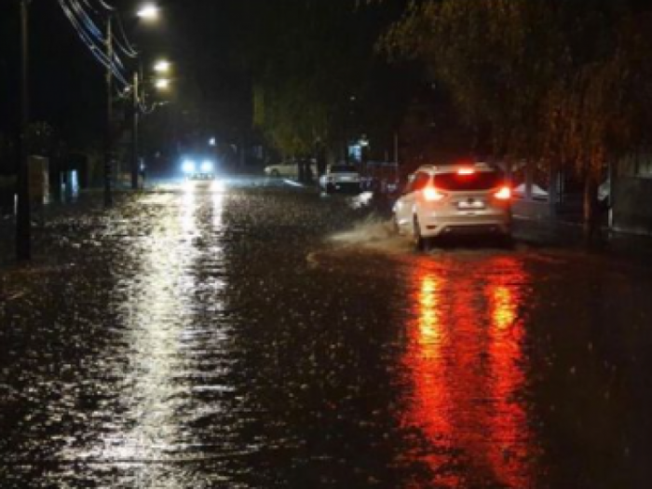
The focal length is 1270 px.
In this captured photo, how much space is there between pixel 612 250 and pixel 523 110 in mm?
3186

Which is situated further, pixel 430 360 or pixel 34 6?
pixel 34 6

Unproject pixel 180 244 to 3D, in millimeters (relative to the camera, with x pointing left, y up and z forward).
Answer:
(2972, 0, 25764)

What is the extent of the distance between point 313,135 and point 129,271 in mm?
43566

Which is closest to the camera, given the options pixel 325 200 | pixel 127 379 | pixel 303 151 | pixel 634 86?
pixel 127 379

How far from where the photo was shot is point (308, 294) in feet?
54.8

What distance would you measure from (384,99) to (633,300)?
35.9m

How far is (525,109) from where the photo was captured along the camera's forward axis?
24.2 metres

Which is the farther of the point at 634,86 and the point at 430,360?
the point at 634,86

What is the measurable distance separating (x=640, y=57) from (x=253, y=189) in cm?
4534

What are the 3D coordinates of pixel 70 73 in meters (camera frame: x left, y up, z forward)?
(10.97, 7.35, 54.16)

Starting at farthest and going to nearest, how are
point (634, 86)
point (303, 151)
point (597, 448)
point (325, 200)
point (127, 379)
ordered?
point (303, 151)
point (325, 200)
point (634, 86)
point (127, 379)
point (597, 448)

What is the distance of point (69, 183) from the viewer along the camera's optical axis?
53313 mm

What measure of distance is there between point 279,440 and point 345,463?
79 cm

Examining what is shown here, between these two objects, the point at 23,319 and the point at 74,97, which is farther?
the point at 74,97

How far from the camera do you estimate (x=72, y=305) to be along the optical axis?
15.8 meters

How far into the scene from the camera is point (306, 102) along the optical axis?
59.0 meters

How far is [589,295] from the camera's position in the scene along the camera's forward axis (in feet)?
53.5

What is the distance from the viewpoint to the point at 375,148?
2469 inches

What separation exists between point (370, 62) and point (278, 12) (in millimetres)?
12374

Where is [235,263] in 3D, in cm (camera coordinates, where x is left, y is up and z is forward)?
(155, -32, 2155)

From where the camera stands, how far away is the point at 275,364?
11316mm

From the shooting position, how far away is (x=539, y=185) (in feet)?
118
